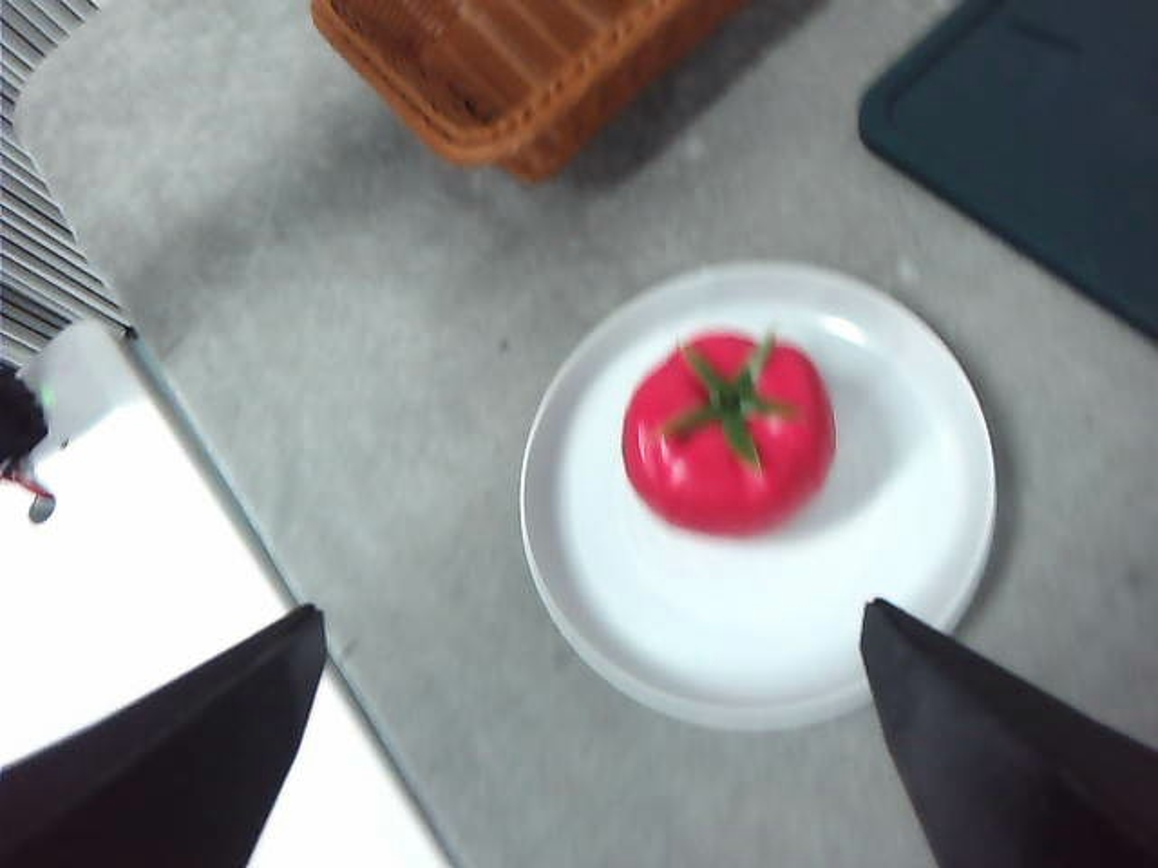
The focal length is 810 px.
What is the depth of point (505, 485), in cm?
37.9
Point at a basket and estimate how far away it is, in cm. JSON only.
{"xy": [509, 82], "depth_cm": 46.1}
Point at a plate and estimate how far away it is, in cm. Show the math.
Location: (730, 633)
Endpoints: (574, 648), (937, 338)
Span in the image = sqrt((937 - 574)^2 + (648 - 338)^2) = 477 px
Real span ≈ 19.0 cm
Depth = focal length * real span / span in the image = 810 * 19.0 / 477 = 32.3 cm
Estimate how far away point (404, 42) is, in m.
0.484
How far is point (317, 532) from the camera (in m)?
0.402
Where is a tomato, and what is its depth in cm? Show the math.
Location: (730, 429)
Endpoints: (623, 434), (835, 434)
Span in the image = 835 - 623 = 212 px
Real span ≈ 7.9 cm
Depth = focal length * real span / span in the image = 810 * 7.9 / 212 = 30.2 cm
